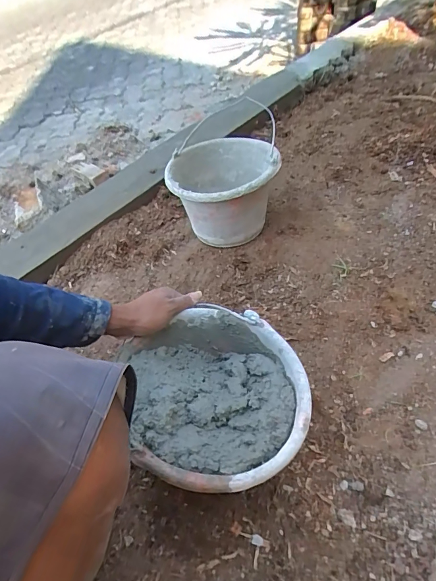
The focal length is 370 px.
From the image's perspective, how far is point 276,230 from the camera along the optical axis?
850 millimetres

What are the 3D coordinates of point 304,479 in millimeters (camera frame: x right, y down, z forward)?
(120, 262, 520)

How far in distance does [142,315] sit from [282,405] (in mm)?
217

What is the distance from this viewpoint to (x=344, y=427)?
0.569 metres

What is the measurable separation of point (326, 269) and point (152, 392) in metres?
0.442

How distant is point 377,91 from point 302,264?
89.2 centimetres

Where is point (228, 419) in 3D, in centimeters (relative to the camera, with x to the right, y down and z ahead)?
(1.3, 15.8, 45.8)

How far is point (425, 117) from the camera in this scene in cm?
112.8

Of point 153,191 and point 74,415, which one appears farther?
point 153,191

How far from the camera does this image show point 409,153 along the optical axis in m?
0.997

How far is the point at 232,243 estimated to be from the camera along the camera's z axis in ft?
2.671

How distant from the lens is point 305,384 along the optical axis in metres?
0.445

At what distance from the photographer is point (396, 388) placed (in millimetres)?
595

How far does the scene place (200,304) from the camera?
21.65 inches

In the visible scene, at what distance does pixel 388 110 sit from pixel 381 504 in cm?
111.0

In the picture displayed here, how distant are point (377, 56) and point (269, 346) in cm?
142.0

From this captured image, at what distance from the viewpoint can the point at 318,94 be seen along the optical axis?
4.627 ft

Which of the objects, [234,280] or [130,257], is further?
[130,257]

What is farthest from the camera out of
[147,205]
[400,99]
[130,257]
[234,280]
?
[400,99]

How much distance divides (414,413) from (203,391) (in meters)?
0.334

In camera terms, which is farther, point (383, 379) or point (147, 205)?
point (147, 205)

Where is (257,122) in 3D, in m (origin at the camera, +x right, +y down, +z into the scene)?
(0.128, -0.548, 1.223)

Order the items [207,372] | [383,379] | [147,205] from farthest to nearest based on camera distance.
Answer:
[147,205], [383,379], [207,372]
